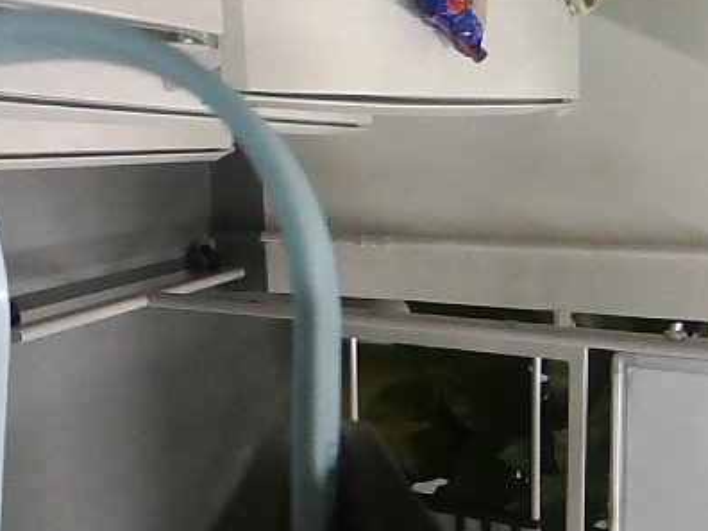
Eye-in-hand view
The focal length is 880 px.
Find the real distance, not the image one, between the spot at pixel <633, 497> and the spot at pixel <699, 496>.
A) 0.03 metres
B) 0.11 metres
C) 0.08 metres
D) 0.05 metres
C

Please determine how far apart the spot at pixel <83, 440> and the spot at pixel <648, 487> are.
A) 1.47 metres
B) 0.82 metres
B

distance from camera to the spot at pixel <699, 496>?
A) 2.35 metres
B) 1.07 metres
B

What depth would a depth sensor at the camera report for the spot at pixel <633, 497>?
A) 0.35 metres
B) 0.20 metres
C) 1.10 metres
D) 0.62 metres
C

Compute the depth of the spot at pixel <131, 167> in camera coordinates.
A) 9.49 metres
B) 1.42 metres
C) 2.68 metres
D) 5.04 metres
B

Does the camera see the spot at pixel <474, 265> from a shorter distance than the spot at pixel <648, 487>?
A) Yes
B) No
B

